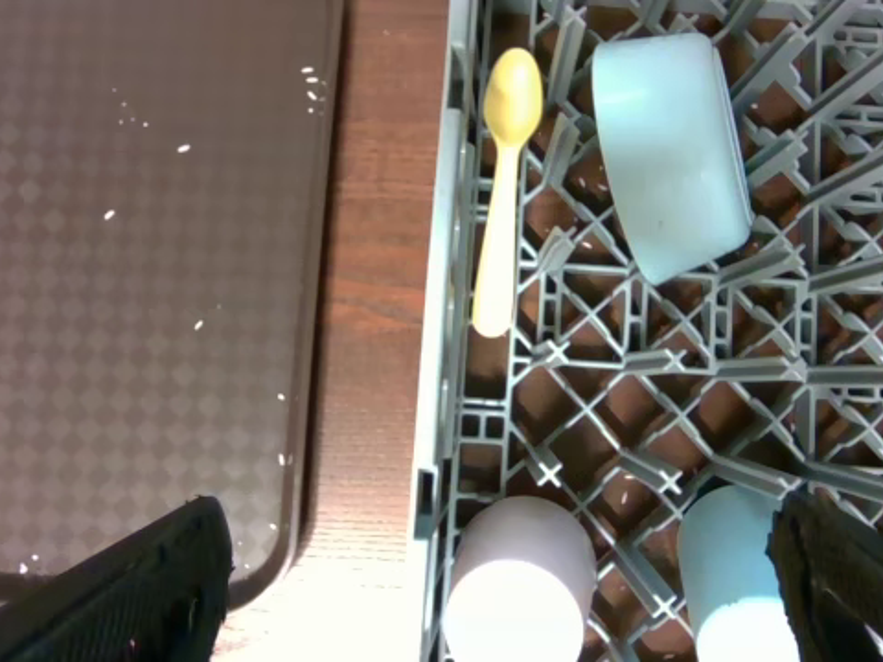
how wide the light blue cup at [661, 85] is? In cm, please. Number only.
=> 5.5
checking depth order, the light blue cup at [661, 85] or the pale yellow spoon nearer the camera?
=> light blue cup
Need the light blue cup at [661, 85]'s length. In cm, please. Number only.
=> 10.1
